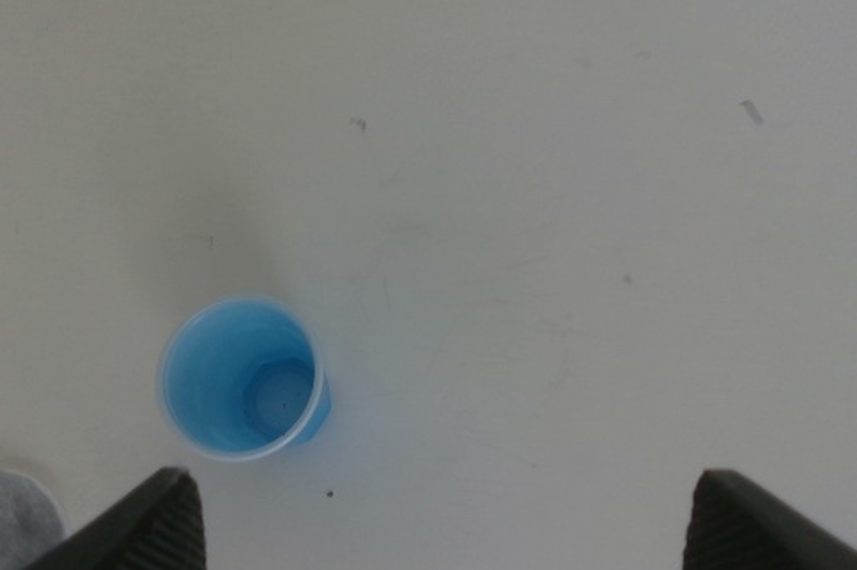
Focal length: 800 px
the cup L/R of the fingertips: left
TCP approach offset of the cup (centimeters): 26.7
